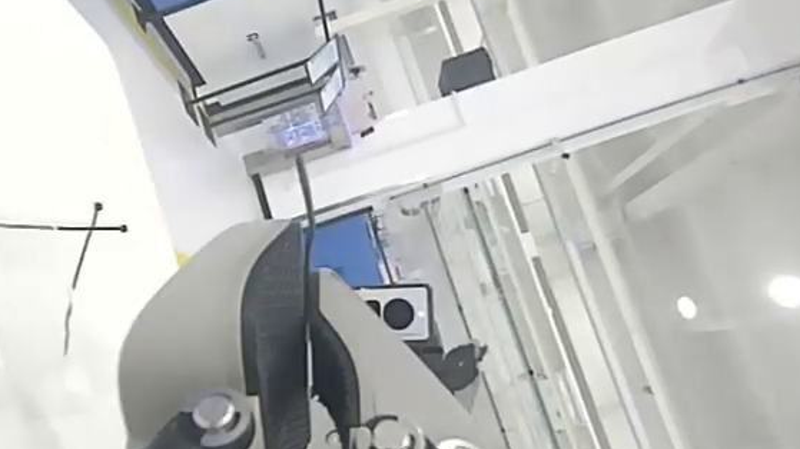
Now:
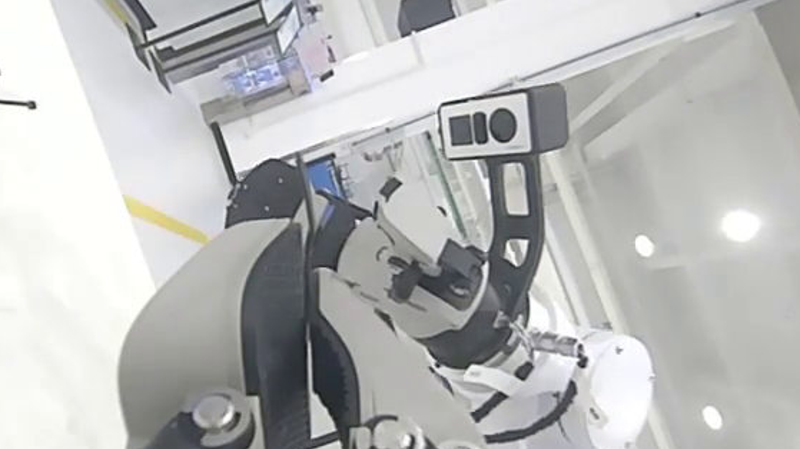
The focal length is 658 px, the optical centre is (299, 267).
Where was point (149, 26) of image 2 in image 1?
[199, 83]
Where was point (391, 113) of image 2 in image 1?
[429, 169]
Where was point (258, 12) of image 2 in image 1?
[303, 72]
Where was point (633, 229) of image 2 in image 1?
[675, 291]
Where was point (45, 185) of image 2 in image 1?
[125, 276]
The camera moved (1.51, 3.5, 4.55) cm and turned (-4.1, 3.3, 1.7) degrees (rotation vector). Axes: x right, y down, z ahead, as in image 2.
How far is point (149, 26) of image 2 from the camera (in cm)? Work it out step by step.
In image 1: (199, 83)
Lens distortion: small
With the camera's turn undone = (199, 83) rotated by (4.1, -3.3, -1.7) degrees = (151, 33)
Parallax in y = 33 − 26 = 7 px, too small to triangulate
Depth by eye ≈ 395.2 cm
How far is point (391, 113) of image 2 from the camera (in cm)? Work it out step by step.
In image 1: (429, 169)
Lens distortion: small
With the camera's turn undone = (429, 169) rotated by (4.1, -3.3, -1.7) degrees = (388, 118)
Parallax in y = 118 − 113 = 5 px, too small to triangulate
Depth by eye ≈ 308.3 cm
